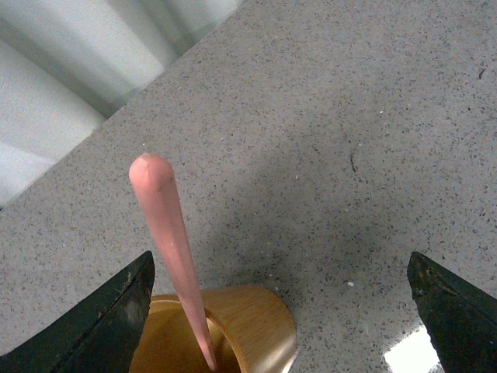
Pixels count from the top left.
(1) What would it take, sideways and vertically, for the arm to point at the thin pink chopstick?
Solution: left: 2.6 cm, up: 4.3 cm
